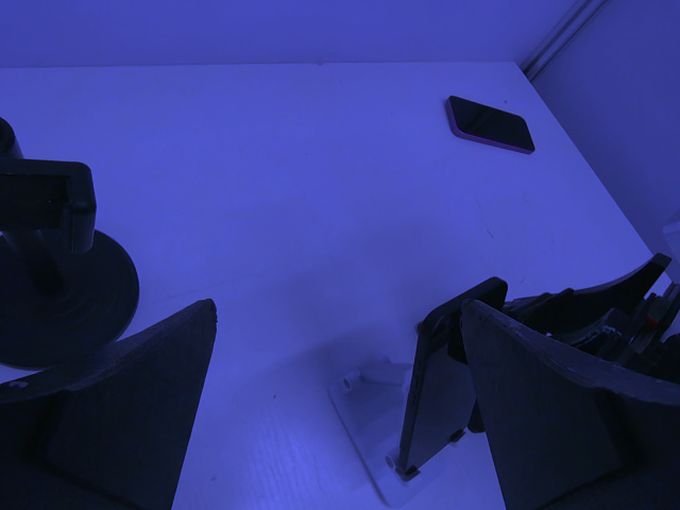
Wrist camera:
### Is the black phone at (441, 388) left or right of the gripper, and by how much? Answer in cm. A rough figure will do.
right: 6

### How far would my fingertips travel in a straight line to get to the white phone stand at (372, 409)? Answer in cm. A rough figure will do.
23

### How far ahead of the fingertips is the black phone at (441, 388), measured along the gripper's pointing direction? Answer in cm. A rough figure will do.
2

